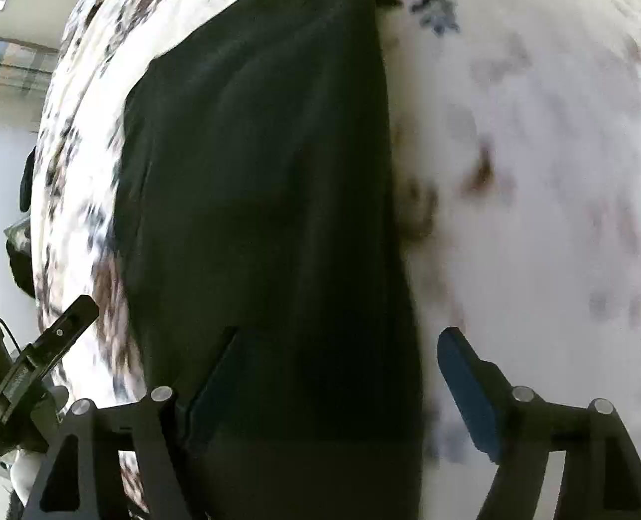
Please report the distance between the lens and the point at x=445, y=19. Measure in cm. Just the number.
13.7
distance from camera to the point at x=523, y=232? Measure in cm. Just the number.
13.6
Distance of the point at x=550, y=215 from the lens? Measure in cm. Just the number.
12.7
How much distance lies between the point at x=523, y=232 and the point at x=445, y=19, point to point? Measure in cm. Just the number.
14.3
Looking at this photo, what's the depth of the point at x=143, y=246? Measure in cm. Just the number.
23.0
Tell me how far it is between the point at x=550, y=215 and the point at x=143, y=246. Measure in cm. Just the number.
29.3
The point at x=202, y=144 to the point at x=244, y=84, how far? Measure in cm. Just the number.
5.2
